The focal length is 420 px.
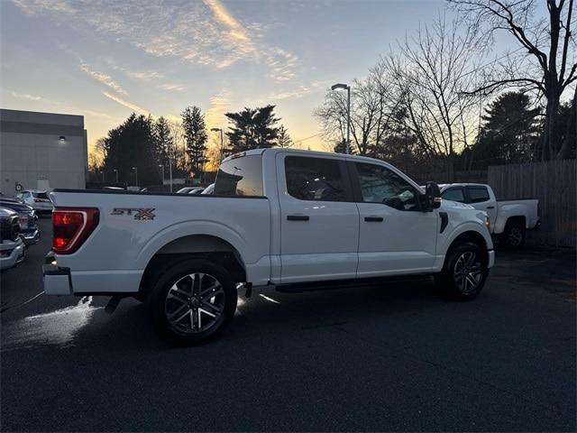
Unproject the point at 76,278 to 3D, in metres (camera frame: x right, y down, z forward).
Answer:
(-1.97, 0.57, 3.93)

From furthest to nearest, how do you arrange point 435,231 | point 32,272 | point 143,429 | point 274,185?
point 32,272 > point 435,231 > point 274,185 > point 143,429

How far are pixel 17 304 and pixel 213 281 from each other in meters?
3.48

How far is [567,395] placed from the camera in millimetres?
3404

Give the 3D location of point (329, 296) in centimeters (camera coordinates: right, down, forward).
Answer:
(64, 124, 655)

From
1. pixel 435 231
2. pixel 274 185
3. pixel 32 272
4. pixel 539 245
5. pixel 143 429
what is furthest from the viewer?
pixel 539 245

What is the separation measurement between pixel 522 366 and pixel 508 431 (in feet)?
4.12

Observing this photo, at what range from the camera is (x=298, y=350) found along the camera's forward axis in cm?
429

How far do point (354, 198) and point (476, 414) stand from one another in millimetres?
2832

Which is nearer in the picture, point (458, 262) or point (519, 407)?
point (519, 407)

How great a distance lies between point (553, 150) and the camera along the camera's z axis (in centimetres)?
1684

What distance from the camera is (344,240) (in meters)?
5.16

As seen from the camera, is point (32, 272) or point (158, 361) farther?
point (32, 272)

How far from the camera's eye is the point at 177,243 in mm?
4477

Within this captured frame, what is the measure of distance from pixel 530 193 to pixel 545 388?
1148 centimetres

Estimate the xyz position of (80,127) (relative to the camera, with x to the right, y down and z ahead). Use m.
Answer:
(-25.51, -10.90, 51.94)

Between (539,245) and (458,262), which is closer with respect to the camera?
(458,262)

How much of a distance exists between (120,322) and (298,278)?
226 cm

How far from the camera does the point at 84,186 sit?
49250mm

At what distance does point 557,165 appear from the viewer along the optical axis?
12422 mm

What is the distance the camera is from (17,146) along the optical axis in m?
47.5

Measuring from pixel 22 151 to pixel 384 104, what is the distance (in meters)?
40.9

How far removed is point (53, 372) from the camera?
3.73 meters
